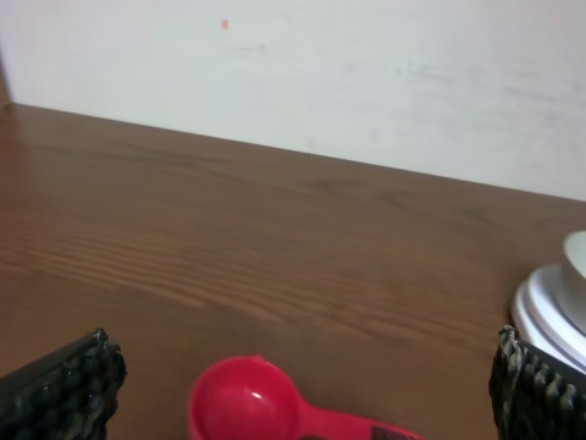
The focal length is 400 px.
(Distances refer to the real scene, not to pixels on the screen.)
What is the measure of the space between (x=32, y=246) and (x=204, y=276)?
0.16 m

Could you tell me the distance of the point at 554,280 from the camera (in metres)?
0.34

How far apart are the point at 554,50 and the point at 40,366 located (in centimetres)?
62.5

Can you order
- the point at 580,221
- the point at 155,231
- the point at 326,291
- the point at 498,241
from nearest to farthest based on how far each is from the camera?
the point at 326,291 < the point at 155,231 < the point at 498,241 < the point at 580,221

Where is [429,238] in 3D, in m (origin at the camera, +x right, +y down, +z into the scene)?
(0.156, 0.022, 0.446)

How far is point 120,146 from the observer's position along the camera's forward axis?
1.868 ft

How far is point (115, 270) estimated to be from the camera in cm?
35.6

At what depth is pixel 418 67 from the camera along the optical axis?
53.6cm

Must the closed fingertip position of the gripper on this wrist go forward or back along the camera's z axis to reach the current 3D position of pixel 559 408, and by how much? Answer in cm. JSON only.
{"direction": "back", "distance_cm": 2.2}

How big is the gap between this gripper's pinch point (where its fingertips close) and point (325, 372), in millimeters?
208

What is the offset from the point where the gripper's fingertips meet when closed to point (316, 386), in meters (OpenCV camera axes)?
(0.014, 0.083, 0.182)

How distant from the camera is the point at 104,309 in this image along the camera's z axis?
1.041ft

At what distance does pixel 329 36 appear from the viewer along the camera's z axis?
0.54 m

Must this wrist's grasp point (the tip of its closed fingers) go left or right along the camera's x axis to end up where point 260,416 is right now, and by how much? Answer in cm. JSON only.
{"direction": "left", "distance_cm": 2.3}

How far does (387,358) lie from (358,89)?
0.39 metres

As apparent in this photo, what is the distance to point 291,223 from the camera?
446 millimetres

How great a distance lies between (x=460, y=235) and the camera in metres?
0.46

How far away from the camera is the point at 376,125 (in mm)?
585

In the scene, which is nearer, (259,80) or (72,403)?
(72,403)

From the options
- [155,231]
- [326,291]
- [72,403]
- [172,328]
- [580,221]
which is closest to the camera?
[72,403]

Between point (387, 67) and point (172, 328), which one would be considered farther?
point (387, 67)

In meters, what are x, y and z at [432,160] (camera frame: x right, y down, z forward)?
(0.215, -0.091, 0.598)

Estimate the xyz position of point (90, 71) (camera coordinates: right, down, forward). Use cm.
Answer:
(-31.0, -22.8, 61.9)

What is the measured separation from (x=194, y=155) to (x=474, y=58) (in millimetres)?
404

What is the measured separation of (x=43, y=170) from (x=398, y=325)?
1.474 feet

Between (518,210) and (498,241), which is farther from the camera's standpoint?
(518,210)

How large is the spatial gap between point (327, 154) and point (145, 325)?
0.40 metres
